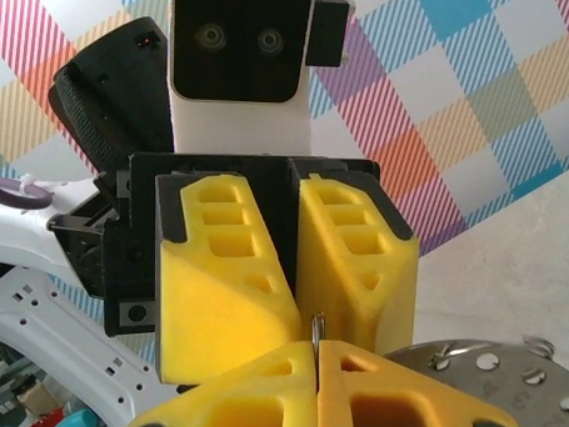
The actual distance between pixel (304, 56) and pixel (255, 274) is close to 0.087 m.
The actual distance between pixel (248, 417) and pixel (389, 280) is close to 0.049 m.
The actual distance between pixel (260, 321) and pixel (547, 15) is close to 0.753 m.
The camera is separated from pixel (304, 56) by 0.163 m.
Relative to the camera, pixel (547, 15) sits at a depth of 0.671 m.
In this image, the depth of pixel (389, 280) is roughly 0.111 m.
